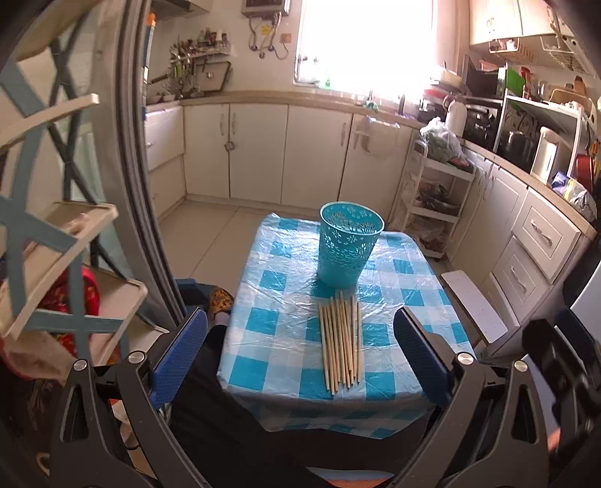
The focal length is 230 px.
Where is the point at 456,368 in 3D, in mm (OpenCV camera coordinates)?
(57, 45, 60)

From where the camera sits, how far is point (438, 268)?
4.092 ft

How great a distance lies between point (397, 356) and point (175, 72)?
7.299ft

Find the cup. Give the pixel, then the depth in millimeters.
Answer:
[349, 246], 433 millimeters

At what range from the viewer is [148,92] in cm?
130.9

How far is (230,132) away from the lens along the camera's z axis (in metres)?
1.285

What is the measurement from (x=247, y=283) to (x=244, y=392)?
0.243 metres

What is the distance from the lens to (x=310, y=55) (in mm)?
1375

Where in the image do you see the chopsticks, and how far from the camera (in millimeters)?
(341, 341), 394 millimeters

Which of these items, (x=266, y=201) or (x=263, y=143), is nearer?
(x=263, y=143)

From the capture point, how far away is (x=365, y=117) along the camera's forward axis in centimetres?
111.8

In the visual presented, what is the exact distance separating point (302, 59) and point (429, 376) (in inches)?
79.23

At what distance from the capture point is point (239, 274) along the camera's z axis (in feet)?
3.635

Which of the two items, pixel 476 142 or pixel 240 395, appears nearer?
pixel 240 395

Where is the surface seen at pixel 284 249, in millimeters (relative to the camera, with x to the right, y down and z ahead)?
(-36, 13, 605)

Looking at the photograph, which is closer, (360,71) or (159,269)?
(159,269)

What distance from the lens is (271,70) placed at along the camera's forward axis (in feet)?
4.712

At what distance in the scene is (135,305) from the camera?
1.032ft

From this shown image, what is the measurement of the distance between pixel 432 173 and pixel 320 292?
1.166 meters
